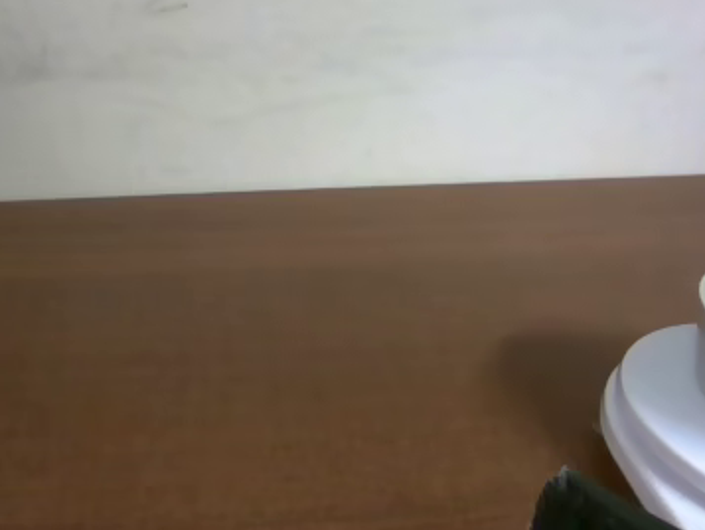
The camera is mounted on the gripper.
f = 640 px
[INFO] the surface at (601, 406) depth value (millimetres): 354
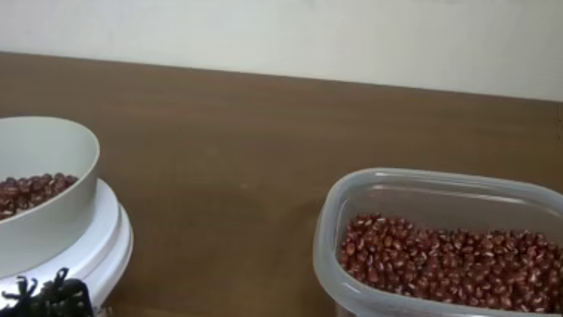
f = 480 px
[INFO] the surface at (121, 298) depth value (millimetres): 325
